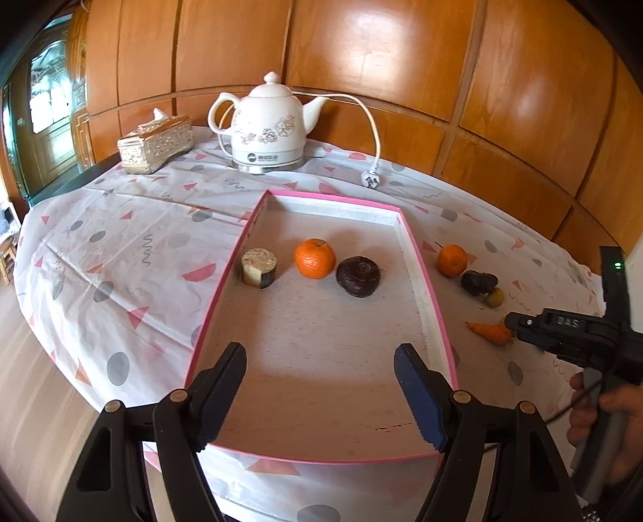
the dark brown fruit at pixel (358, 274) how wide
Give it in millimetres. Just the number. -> 41
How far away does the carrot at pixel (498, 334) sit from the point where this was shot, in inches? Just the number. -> 8.5
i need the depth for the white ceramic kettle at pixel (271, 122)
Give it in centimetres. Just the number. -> 36.0
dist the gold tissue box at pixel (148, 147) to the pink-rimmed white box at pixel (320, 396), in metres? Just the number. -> 0.562
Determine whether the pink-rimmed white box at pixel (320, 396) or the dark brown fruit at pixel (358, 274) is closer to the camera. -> pink-rimmed white box
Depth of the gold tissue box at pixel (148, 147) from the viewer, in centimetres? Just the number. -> 37.9
